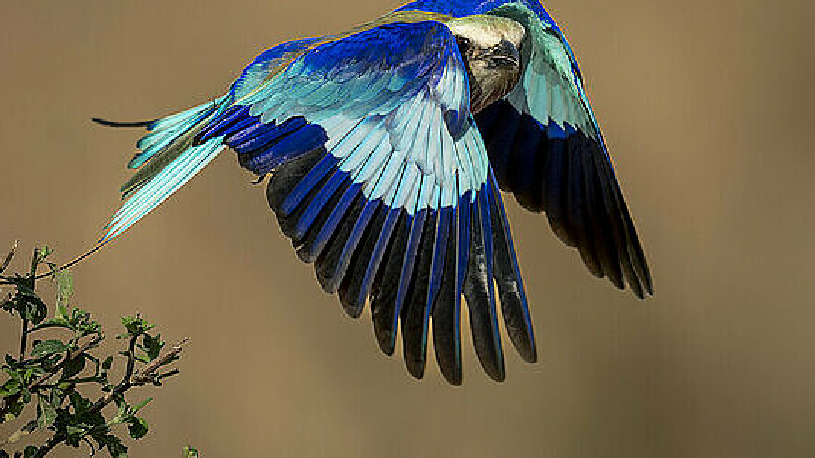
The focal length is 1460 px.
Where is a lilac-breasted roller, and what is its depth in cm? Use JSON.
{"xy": [417, 167], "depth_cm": 86.4}
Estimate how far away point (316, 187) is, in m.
0.850
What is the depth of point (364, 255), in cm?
84.0
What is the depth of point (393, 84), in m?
0.884
